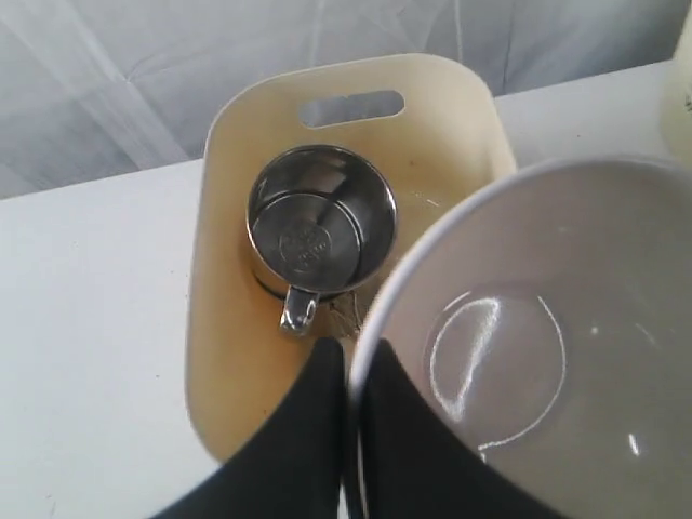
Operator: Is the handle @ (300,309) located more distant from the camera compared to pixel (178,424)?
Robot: No
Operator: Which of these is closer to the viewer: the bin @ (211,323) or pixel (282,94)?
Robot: The bin @ (211,323), by the look of it.
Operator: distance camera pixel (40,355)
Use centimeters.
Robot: Approximately 44.4 centimeters.
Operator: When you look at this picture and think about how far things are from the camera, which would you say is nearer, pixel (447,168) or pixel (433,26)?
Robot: Pixel (447,168) is closer.
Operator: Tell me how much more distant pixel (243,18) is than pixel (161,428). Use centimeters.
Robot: Estimated 8.0 centimeters.
